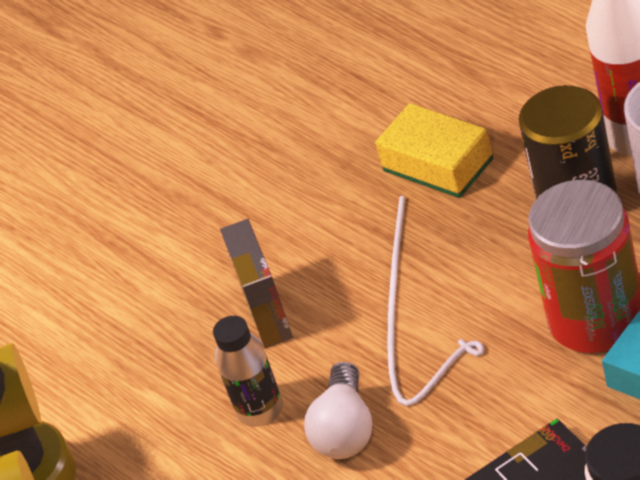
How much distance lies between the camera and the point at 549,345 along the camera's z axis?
2.00 metres

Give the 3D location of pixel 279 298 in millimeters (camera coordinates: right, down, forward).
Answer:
(-35, 51, 2031)

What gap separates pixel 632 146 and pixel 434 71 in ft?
1.00

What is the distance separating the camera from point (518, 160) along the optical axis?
216.2 cm

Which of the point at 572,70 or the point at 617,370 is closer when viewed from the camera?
the point at 617,370

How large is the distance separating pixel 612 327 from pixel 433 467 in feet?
0.63

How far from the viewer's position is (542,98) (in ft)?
6.73

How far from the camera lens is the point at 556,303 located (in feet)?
6.38

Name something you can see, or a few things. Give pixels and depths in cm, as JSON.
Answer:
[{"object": "can", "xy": [565, 138], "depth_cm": 201.1}, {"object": "sponge", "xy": [434, 150], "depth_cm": 213.7}]

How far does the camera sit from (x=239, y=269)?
202.4 centimetres

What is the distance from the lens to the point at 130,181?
7.415 ft

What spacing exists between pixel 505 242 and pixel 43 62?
59.0 cm

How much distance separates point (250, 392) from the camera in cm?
197.4

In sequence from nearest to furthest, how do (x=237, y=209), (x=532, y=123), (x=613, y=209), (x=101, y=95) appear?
(x=613, y=209), (x=532, y=123), (x=237, y=209), (x=101, y=95)

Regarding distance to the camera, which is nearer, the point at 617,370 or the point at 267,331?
the point at 617,370

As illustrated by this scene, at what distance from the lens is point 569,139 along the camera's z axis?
79.17 inches

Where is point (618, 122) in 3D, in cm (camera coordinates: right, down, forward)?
(27.1, -10.7, 210.7)

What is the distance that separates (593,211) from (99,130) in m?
0.62
